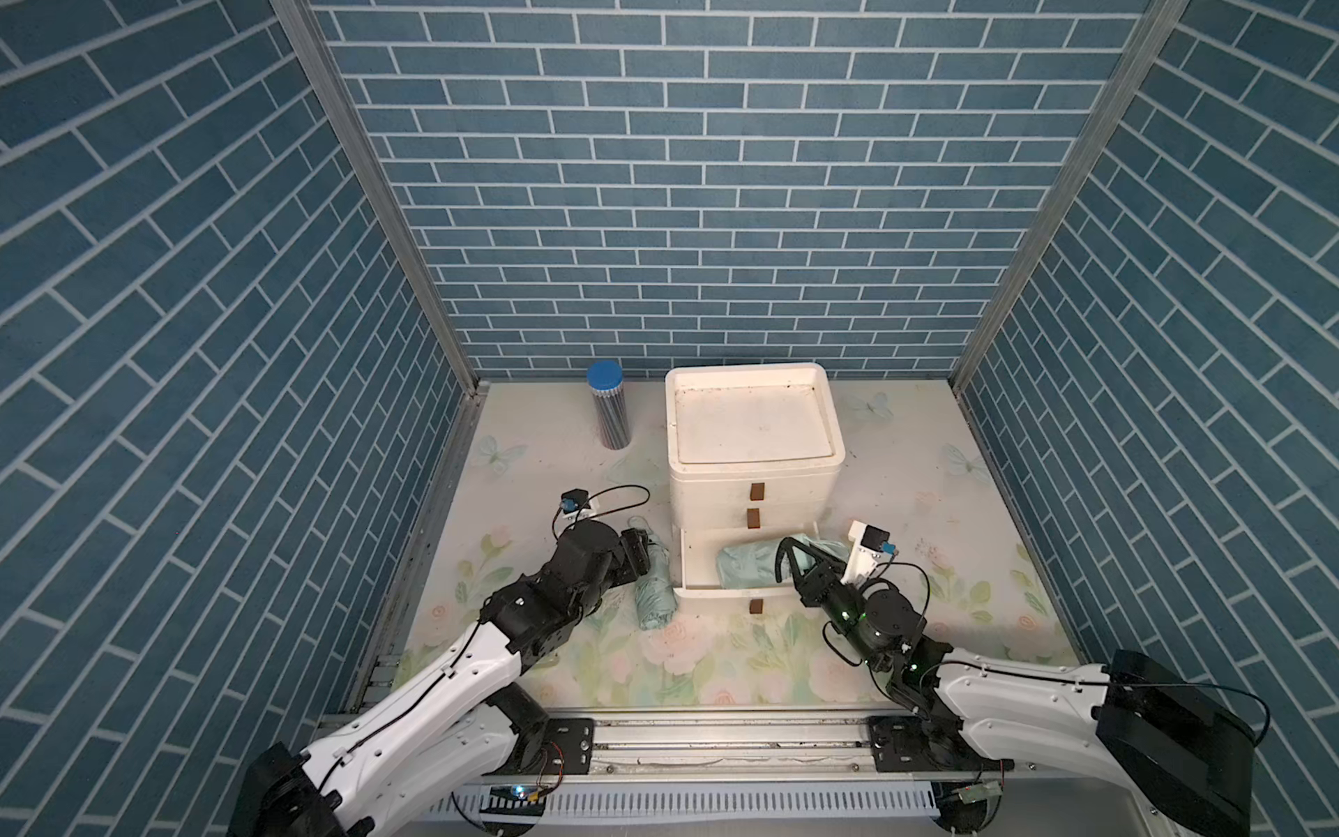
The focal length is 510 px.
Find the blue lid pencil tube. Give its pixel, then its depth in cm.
(604, 378), 96.1 cm
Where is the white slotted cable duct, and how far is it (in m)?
(860, 801), 0.716 m
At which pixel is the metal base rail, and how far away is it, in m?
(630, 748), 0.767 m
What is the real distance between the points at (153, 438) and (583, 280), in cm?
69.7
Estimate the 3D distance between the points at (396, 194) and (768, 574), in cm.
92.2
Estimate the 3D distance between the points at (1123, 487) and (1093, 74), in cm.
63.5
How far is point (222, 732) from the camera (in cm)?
61.0
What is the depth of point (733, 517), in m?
0.88
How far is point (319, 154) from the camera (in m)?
0.78
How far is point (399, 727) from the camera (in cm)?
45.1
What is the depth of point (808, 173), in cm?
89.2
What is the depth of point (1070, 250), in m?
0.92
